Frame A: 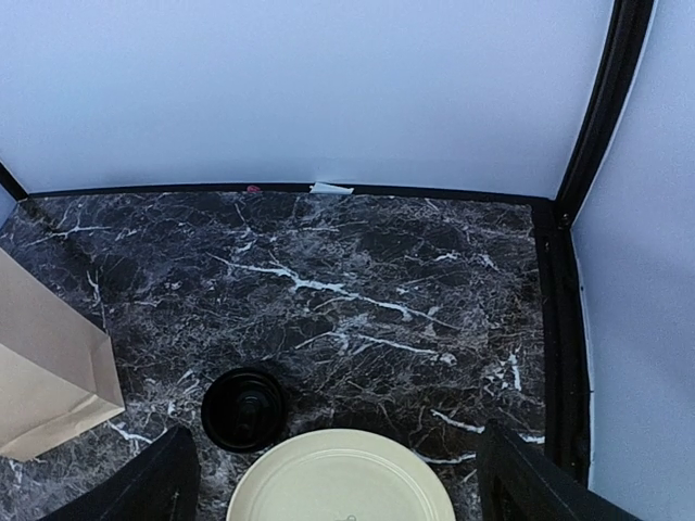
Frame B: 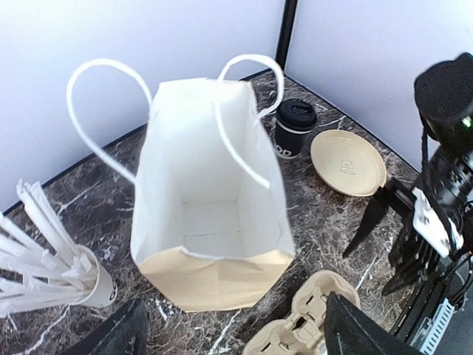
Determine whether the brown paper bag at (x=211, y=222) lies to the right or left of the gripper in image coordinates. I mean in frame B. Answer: Left.
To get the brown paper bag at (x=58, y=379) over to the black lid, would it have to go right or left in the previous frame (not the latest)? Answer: Right.
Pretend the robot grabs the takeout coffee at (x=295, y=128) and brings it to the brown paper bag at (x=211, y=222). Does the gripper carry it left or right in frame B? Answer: Left.
